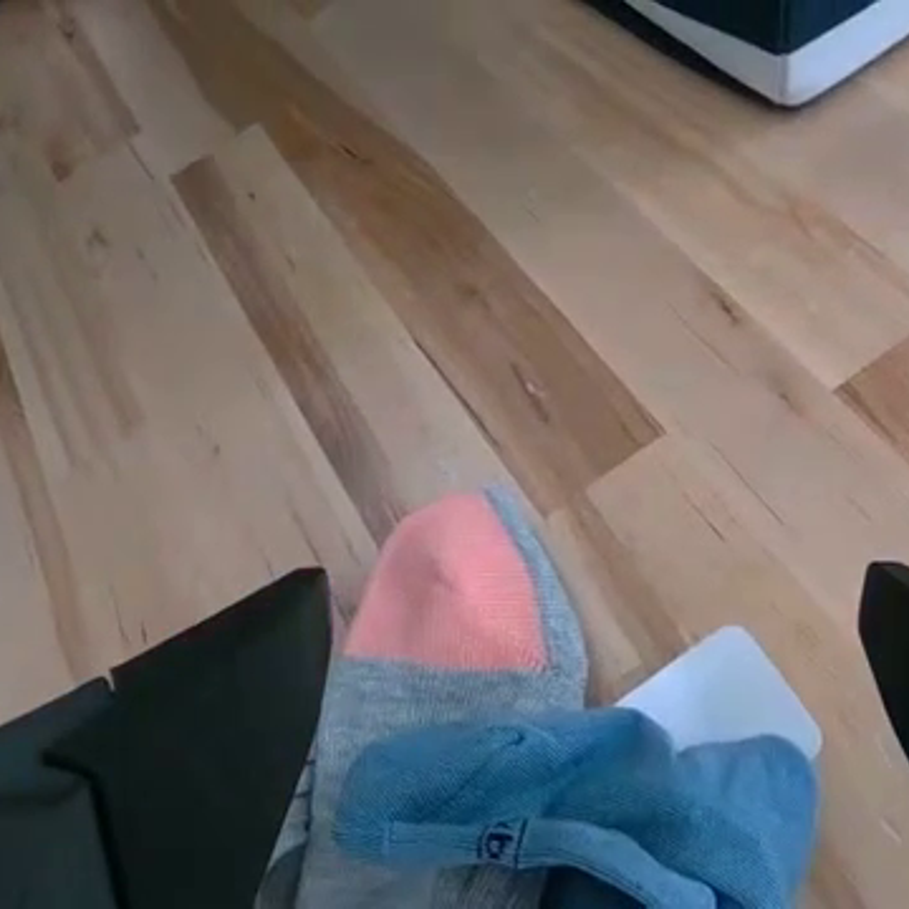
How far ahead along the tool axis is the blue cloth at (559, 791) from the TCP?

~3.3 centimeters

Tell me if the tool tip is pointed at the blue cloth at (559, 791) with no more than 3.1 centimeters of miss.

no

